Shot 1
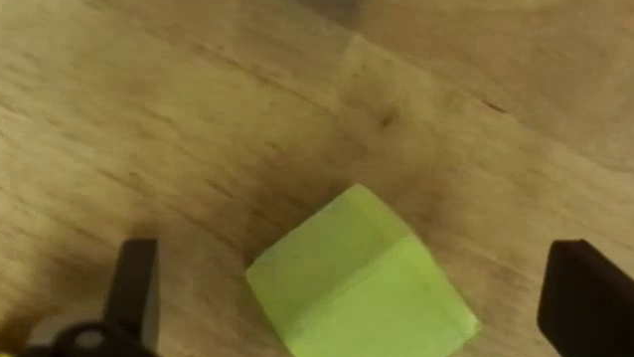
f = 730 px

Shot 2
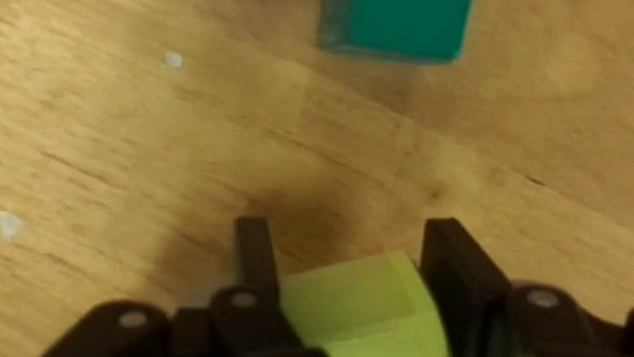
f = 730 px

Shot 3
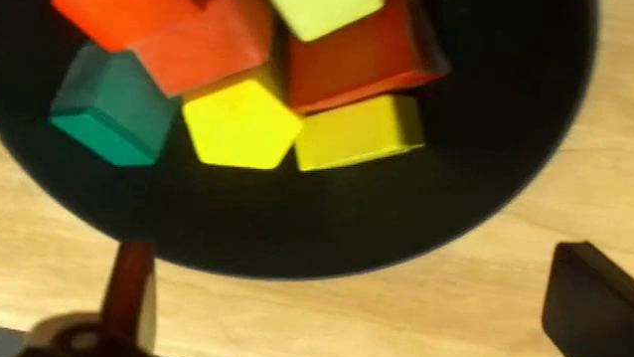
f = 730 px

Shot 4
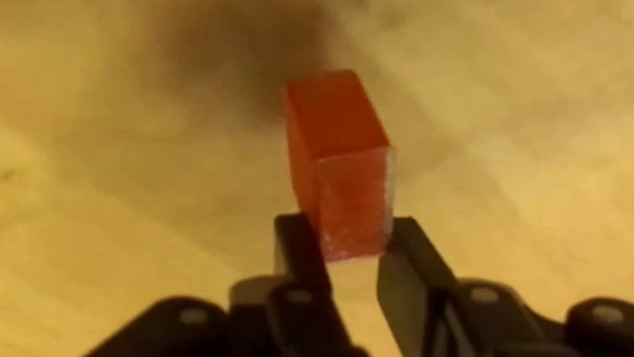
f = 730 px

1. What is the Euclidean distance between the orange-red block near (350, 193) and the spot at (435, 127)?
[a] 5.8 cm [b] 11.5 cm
[a]
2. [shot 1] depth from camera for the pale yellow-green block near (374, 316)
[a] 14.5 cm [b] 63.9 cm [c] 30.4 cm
[a]
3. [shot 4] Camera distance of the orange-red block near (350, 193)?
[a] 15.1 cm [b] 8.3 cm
[a]
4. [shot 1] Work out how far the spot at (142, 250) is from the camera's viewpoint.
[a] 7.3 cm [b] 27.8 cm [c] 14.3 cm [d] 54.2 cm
[c]
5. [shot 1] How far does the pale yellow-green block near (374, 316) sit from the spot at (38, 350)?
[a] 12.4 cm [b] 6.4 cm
[b]
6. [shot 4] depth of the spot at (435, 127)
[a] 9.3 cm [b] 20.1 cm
[b]
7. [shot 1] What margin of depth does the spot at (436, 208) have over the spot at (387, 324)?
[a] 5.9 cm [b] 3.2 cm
[b]
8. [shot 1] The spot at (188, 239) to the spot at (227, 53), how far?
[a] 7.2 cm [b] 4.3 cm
[b]
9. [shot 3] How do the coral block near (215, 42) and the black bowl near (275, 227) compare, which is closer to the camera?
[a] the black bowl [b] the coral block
[b]
